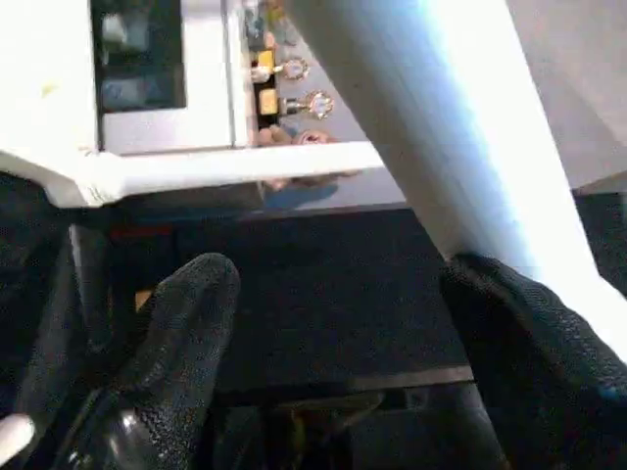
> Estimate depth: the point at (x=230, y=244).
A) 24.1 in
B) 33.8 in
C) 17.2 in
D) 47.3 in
A)
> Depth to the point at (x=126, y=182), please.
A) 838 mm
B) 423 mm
B)
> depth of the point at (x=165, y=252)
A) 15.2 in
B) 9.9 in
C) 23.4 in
C)
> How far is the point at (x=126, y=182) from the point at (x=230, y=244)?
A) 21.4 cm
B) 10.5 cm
A)
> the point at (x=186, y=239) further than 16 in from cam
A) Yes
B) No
A)
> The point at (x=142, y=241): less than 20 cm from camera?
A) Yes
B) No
B)
